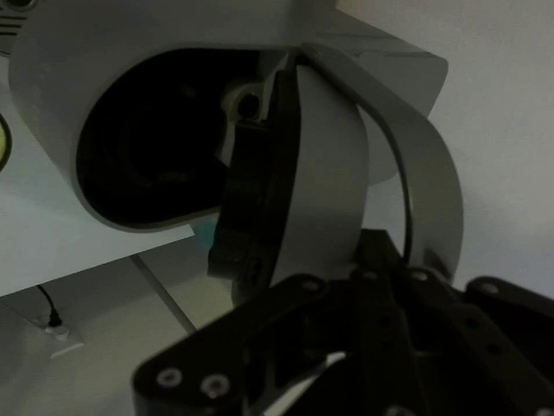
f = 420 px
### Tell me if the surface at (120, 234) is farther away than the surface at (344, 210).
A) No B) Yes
B

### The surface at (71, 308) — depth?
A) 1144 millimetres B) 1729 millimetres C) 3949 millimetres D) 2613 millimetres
A

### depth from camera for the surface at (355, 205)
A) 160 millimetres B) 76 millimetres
A

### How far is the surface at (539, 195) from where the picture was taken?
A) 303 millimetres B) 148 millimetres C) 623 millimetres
C

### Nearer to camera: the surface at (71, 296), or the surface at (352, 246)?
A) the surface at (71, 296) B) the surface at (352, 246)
B

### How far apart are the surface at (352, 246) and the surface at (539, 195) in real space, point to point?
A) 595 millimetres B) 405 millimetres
A

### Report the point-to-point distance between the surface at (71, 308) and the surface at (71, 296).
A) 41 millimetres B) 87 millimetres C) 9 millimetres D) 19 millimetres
A

